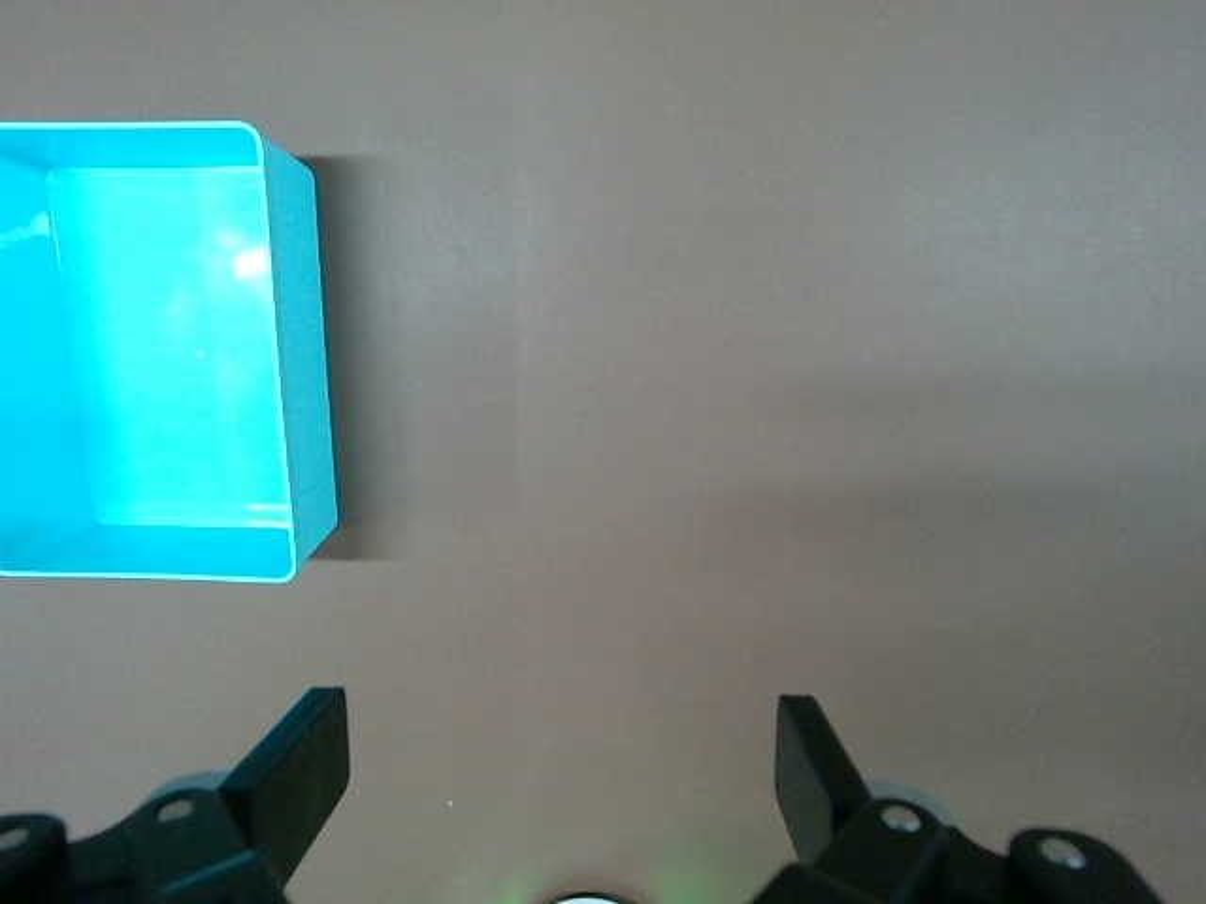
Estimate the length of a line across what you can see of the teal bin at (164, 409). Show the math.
Physical span ≈ 32.6 cm
Edge pixels: (168, 123), (168, 577)
Span in pixels = 577 - 123 = 454 px
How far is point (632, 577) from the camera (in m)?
0.635
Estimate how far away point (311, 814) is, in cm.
13.5
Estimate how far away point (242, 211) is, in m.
0.587
